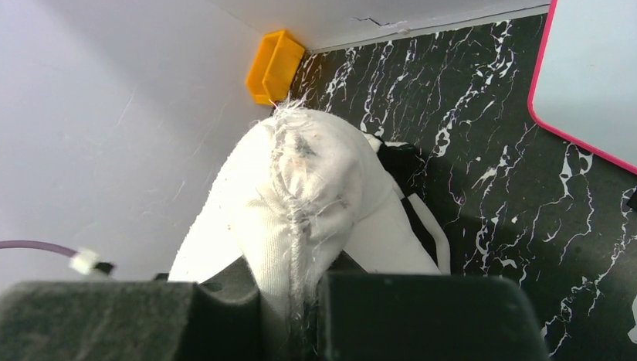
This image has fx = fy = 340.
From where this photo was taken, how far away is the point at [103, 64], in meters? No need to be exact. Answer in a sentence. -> The point at [103, 64] sits 0.73 meters from the camera.
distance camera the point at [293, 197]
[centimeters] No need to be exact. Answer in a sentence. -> The camera is separated from the point at [293, 197] by 9 centimeters.
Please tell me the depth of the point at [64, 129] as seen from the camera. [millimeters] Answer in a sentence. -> The estimated depth of the point at [64, 129] from the camera is 721 millimeters.
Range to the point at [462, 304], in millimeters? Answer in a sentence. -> The point at [462, 304] lies at roughly 32 millimeters from the camera.
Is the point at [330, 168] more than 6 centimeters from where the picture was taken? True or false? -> true
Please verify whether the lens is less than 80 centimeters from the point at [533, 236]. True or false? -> true
